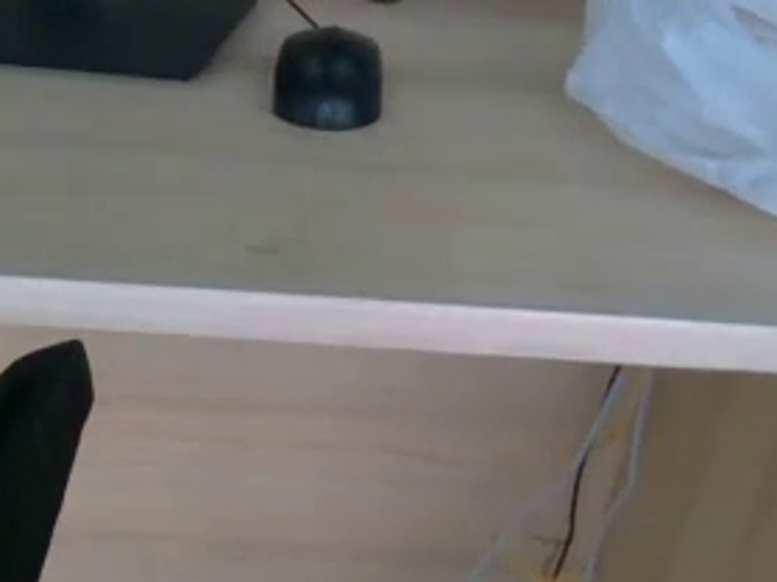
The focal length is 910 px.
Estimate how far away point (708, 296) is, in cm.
29.8
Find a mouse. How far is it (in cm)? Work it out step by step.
Location: (332, 65)
Edge pixels: (277, 79), (382, 79)
Apparent size = 382 - 277 = 105 px
Actual size ≈ 4.6 cm
Depth = focal length · actual size / apparent size = 910 · 4.6 / 105 = 39.9 cm
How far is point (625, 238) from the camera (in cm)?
32.8
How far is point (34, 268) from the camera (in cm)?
28.5
